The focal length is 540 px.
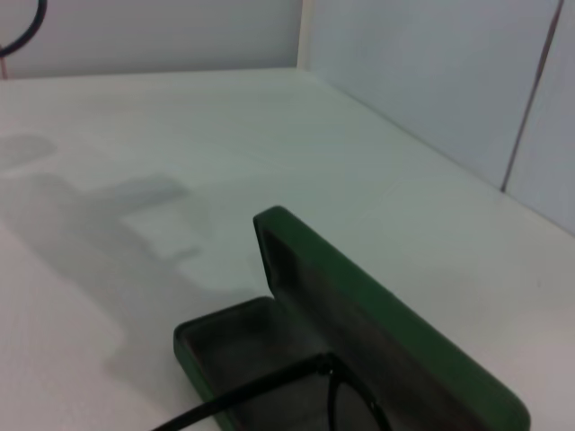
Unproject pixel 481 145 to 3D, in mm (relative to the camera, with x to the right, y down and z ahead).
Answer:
(167, -64, 489)

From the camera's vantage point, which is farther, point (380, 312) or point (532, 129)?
point (532, 129)

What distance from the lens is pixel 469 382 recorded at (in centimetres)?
19.9

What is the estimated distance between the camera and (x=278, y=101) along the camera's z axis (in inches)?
24.39

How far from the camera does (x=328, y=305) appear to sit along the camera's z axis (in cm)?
25.6

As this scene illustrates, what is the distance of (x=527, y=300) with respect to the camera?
0.357 metres

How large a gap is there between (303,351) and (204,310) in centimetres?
6.5

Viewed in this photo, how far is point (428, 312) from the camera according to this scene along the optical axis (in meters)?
0.335

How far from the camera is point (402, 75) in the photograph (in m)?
0.562

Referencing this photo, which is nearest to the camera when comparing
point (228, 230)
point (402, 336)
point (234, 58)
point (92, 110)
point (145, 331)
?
point (402, 336)

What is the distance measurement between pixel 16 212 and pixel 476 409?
12.57 inches

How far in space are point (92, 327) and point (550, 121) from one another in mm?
358

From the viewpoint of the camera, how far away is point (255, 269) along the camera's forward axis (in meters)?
0.350

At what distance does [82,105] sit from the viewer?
0.543m

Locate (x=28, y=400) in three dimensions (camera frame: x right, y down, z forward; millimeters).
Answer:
(-121, 83, 250)

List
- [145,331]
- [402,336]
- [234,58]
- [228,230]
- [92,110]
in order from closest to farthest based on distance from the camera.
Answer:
[402,336], [145,331], [228,230], [92,110], [234,58]

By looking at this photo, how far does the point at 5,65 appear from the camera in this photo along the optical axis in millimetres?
596

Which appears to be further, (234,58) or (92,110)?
(234,58)

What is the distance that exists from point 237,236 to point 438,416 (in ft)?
0.662

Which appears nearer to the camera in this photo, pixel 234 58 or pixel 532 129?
pixel 532 129

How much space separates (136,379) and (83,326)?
0.159 feet

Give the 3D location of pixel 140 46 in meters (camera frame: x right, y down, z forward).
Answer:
(-0.183, -0.205, 0.656)

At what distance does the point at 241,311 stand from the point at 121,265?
0.291ft
